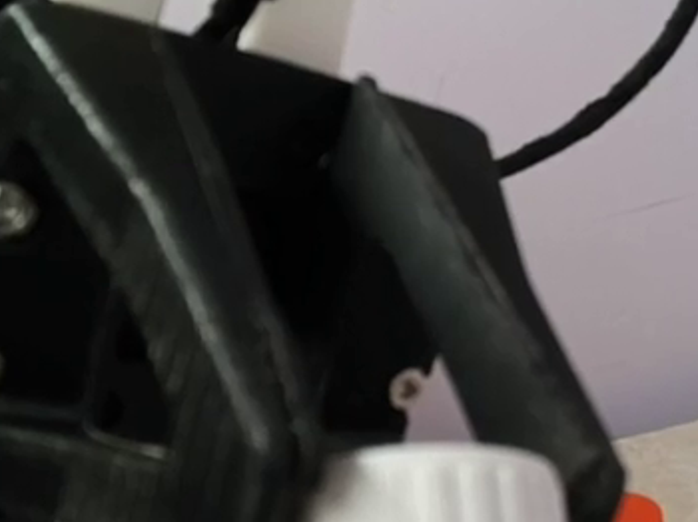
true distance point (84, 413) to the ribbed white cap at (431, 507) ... 2.8 inches
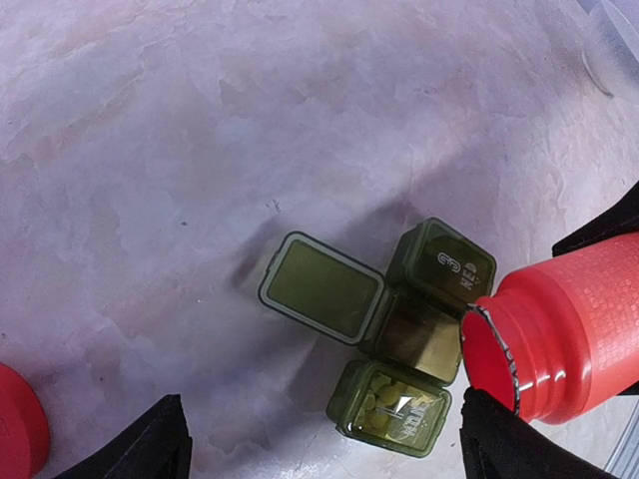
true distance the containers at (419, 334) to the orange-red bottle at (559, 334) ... 2.2 inches
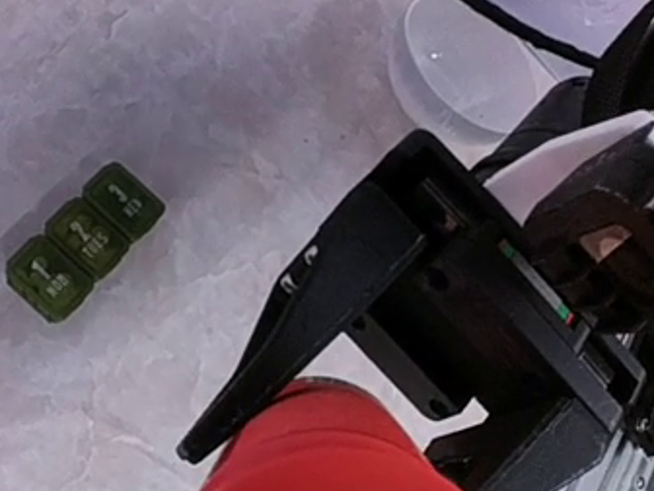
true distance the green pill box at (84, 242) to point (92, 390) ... 3.0 inches
